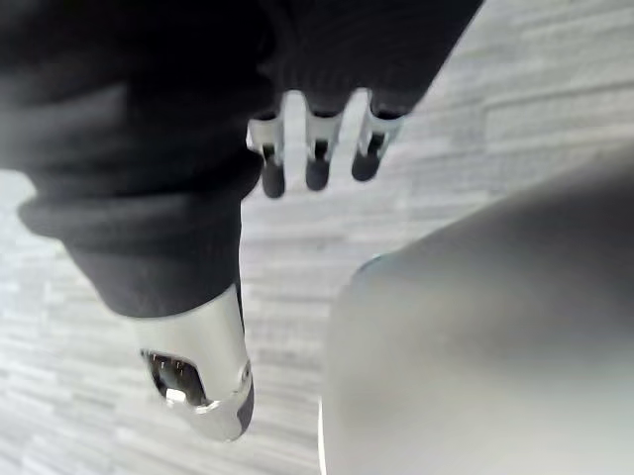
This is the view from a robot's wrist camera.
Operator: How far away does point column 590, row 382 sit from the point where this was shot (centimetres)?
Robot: 9.5 centimetres or so.
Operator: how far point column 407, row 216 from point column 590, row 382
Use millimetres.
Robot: Straight line: 521 millimetres.
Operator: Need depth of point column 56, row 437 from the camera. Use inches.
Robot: Its depth is about 34.9 inches.
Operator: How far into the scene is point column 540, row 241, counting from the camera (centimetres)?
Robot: That's 13.0 centimetres.
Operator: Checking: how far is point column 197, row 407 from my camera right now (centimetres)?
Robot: That's 7.3 centimetres.
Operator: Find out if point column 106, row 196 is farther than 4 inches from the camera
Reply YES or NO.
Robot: NO.
